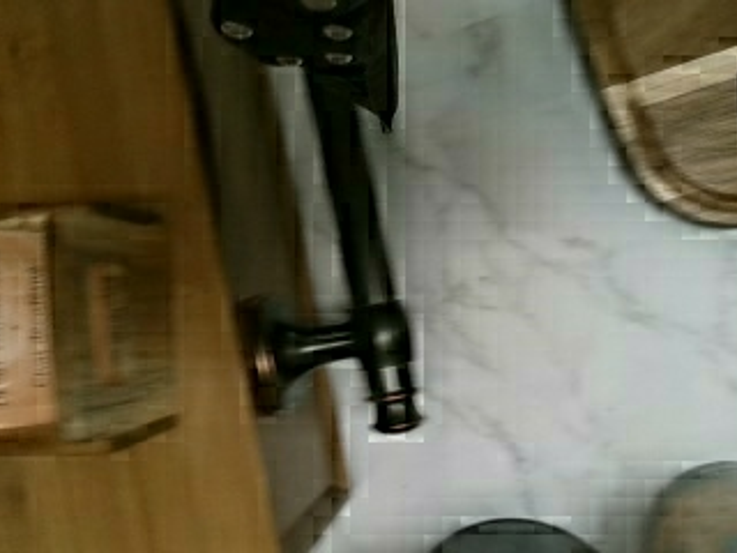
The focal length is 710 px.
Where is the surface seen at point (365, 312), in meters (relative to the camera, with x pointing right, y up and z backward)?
(-0.001, -0.015, -0.304)

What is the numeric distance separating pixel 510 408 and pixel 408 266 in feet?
0.308

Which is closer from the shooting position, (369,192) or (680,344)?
(369,192)

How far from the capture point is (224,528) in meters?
0.269

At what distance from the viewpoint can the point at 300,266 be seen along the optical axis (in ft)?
1.260

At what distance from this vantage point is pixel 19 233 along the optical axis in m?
0.237

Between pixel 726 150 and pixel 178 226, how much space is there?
26.3cm

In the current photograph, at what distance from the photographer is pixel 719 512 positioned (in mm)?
305

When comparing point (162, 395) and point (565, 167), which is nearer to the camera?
point (162, 395)

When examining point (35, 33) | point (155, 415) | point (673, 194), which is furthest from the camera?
point (673, 194)

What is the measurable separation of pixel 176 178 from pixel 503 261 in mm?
180

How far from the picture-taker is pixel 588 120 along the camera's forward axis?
369mm

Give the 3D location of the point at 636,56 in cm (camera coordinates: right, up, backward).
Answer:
(13.6, 11.2, -35.1)

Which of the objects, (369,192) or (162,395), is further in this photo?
(369,192)

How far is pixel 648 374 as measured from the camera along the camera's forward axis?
0.363 meters

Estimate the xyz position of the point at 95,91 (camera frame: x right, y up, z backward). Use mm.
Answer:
(-104, 71, -281)

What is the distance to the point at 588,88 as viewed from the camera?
37.0 cm

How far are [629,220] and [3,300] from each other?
286 millimetres

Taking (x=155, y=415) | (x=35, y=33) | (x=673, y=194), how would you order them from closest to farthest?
1. (x=155, y=415)
2. (x=35, y=33)
3. (x=673, y=194)

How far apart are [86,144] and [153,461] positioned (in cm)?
12.3

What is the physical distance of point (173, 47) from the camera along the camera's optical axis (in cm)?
27.5

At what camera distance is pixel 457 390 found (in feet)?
1.250

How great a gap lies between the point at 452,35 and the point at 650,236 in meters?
0.151
